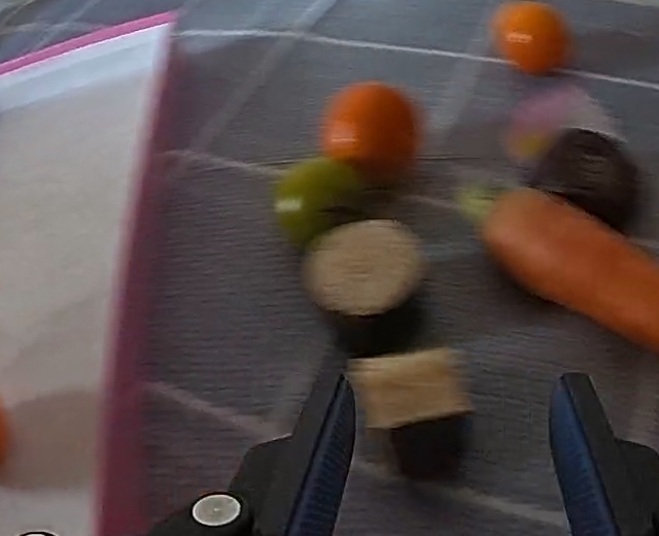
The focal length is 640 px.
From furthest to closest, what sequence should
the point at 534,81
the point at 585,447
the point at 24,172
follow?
the point at 24,172 > the point at 534,81 > the point at 585,447

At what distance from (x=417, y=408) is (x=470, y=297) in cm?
6.3

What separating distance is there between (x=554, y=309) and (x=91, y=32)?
0.371 m

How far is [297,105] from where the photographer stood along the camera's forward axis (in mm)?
296

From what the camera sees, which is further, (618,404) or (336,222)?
(336,222)

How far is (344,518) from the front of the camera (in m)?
0.167

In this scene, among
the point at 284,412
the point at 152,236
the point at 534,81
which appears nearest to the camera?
the point at 284,412

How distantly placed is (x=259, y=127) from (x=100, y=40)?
0.415 ft

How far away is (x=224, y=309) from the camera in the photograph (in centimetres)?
22.4

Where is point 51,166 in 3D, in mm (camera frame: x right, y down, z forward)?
(-146, -49, 303)

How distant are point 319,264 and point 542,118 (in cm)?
13.1

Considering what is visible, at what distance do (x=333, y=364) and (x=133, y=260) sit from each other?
0.083 metres

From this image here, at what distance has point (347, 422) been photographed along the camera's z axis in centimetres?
11.3

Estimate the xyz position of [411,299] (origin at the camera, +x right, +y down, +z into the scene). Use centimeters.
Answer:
(2.4, 0.9, 18.8)

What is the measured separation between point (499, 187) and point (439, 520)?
0.131 m

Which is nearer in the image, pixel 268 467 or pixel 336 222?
pixel 268 467

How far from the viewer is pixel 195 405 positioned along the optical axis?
0.201 m

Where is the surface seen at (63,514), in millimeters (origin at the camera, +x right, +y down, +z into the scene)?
(-88, 79, 181)

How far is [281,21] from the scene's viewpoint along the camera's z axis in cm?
35.5

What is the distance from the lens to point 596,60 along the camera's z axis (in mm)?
281

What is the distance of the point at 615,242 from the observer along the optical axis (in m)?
0.178

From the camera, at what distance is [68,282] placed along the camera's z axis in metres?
0.246

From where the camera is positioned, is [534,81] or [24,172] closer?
[534,81]
